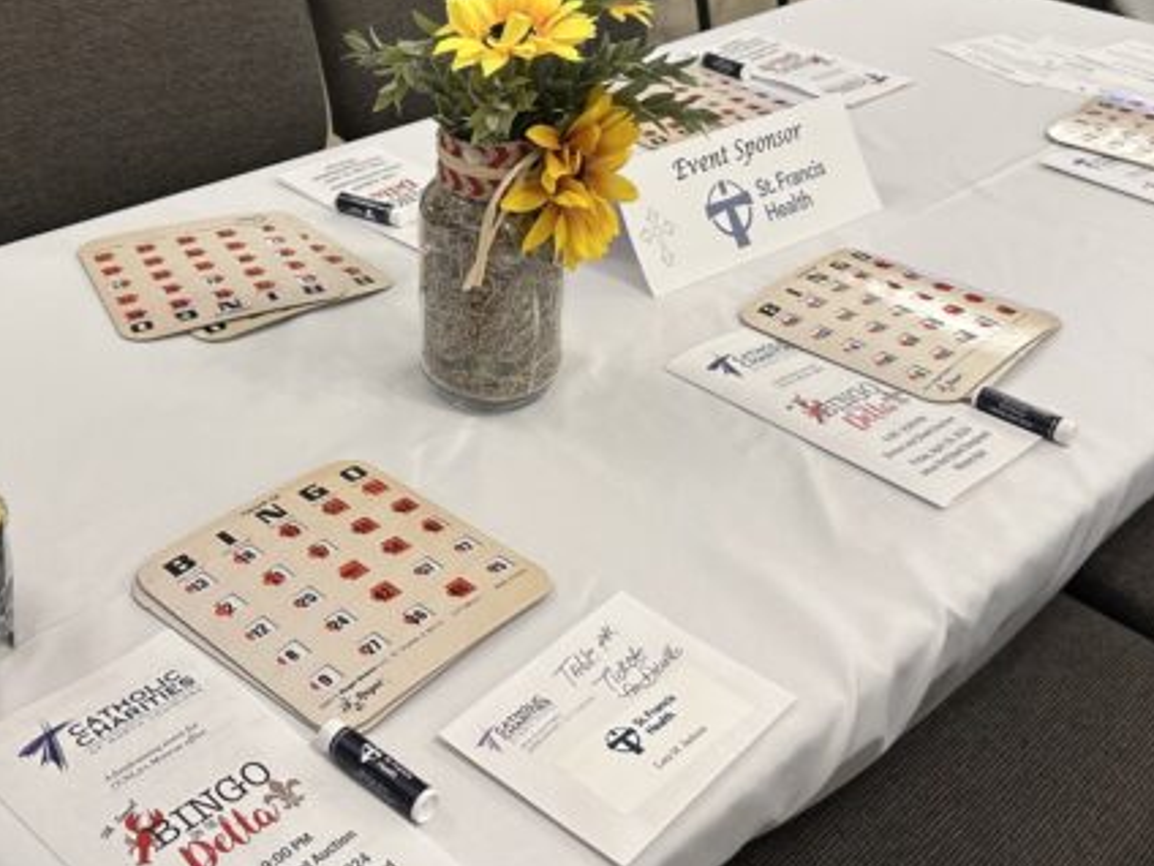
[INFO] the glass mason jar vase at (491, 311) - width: 88 millimeters
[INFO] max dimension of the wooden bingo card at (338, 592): 216 millimeters
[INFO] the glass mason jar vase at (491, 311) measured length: 164 millimeters
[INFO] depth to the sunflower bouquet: 986 millimeters
